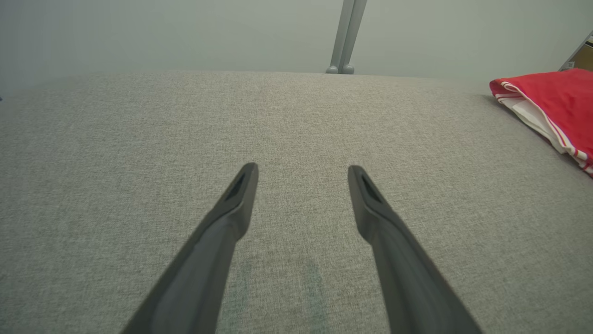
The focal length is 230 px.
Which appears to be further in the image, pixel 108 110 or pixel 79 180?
pixel 108 110

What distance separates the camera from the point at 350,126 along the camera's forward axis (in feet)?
0.879

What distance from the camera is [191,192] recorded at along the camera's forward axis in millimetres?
183

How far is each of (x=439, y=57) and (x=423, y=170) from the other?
29.22 inches

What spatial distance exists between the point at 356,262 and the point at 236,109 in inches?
8.13

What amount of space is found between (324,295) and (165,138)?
0.647ft

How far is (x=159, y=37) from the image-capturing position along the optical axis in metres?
0.557

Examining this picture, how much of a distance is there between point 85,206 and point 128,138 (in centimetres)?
7.7

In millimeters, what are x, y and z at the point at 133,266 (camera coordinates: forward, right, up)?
(143, -105, -67)

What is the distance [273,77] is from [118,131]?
0.693 feet

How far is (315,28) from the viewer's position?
2.087 feet

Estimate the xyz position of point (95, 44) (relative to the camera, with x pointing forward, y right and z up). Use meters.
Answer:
(0.529, -0.490, 0.287)

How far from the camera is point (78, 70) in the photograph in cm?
55.6

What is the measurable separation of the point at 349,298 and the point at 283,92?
0.254 m

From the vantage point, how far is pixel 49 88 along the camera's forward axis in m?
0.267

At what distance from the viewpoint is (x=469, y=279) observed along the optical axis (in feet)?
0.540

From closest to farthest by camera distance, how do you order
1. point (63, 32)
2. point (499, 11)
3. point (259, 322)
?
1. point (259, 322)
2. point (63, 32)
3. point (499, 11)

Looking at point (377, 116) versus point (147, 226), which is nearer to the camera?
point (147, 226)

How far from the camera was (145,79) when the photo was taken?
0.998ft

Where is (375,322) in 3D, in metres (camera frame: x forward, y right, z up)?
(0.140, 0.049, -0.101)

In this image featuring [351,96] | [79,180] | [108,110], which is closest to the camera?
[79,180]

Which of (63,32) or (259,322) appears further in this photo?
(63,32)

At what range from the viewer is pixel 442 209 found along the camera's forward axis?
0.661ft
